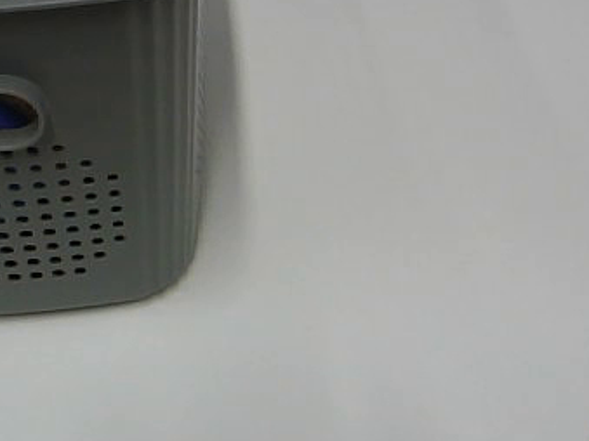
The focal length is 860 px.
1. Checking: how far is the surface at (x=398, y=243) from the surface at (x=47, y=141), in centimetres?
roughly 22.2cm
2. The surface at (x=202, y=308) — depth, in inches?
roughly 17.7in
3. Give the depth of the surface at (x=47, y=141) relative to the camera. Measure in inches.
roughly 13.5in
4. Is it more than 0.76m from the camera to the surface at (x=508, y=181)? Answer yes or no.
no
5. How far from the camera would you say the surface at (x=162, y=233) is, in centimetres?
roughly 41.3cm
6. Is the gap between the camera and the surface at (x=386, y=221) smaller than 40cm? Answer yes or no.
no
